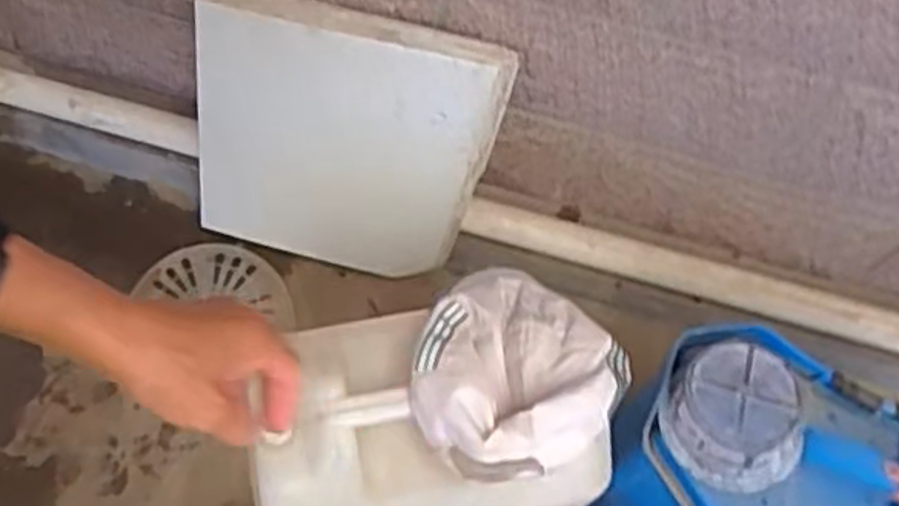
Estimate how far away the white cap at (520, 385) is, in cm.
85.0
